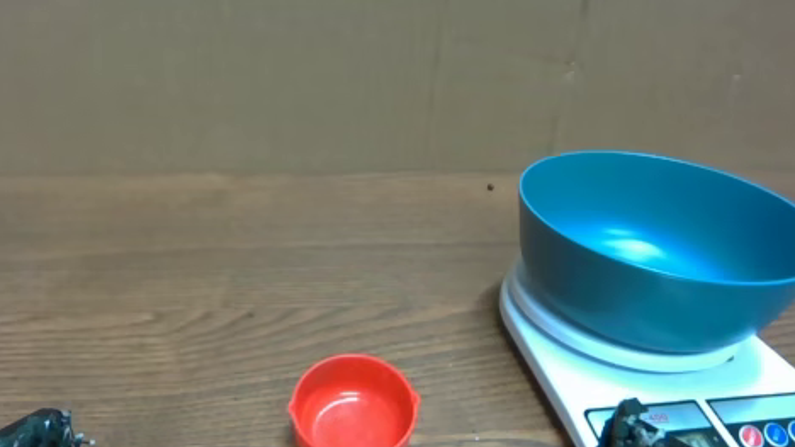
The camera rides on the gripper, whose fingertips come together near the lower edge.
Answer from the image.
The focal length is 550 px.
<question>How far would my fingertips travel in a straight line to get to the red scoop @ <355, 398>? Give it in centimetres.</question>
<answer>Around 22.5 centimetres</answer>
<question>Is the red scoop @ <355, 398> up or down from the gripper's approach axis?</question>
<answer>Down</answer>
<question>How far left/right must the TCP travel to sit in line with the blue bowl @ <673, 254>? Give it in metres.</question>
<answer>0.235 metres right</answer>
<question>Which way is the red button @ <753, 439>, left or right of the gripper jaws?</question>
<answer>Right</answer>
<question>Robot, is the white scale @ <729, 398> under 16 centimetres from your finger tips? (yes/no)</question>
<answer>No</answer>
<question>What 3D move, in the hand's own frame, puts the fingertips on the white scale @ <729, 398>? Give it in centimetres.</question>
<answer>21.6 centimetres right / 13.9 centimetres down / 16.7 centimetres forward</answer>
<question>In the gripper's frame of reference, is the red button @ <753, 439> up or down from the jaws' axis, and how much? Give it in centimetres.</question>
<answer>14.4 centimetres down</answer>
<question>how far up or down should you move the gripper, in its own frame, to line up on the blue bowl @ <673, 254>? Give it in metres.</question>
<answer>0.105 metres down</answer>
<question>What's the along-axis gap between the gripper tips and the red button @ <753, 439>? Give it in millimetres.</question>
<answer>Around 142 millimetres</answer>
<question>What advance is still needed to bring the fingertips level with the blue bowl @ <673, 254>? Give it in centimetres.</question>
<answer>Around 27.9 centimetres</answer>
